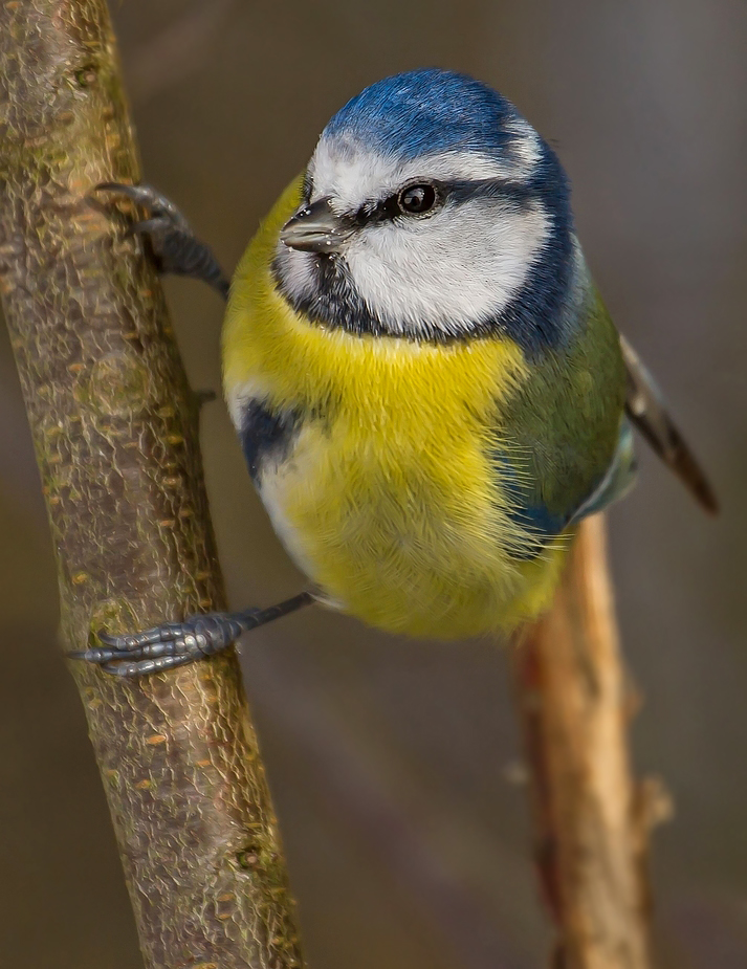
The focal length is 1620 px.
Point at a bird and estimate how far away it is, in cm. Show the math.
Position in the image: (416, 372)
Opposite edges: (395, 629), (442, 73)
Span in pixels = √((442 − 395)² + (629 − 73)²) = 558 px
Real span ≈ 5.9 cm
Distance from the camera = focal length × real span ÷ span in pixels = 1620 × 5.9 ÷ 558 = 17.1 cm
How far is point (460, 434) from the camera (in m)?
0.170
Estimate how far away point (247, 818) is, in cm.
16.4
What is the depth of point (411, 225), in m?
0.165
